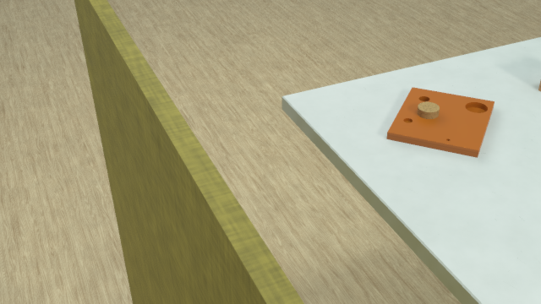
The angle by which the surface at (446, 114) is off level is 0 degrees.
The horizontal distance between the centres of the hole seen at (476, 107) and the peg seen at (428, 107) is 0.09 m.
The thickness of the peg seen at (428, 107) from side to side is 0.04 m.
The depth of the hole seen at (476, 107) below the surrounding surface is 0.01 m.
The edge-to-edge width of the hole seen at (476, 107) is 0.04 m.
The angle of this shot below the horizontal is 33 degrees.
